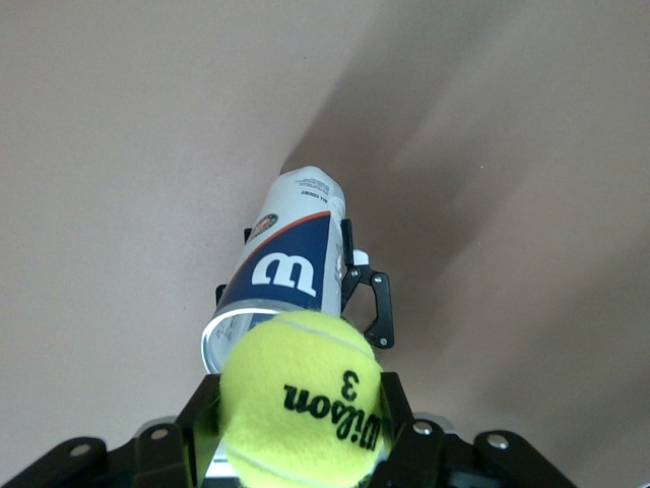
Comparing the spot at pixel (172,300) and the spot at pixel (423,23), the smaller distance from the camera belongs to the spot at pixel (423,23).
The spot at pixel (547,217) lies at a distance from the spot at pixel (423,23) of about 22.4 cm.
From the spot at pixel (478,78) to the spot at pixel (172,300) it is 38.5 cm.
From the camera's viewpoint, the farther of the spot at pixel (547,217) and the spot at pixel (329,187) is the spot at pixel (547,217).
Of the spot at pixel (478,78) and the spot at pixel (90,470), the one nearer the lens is the spot at pixel (90,470).
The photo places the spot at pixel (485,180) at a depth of 37.3 cm.
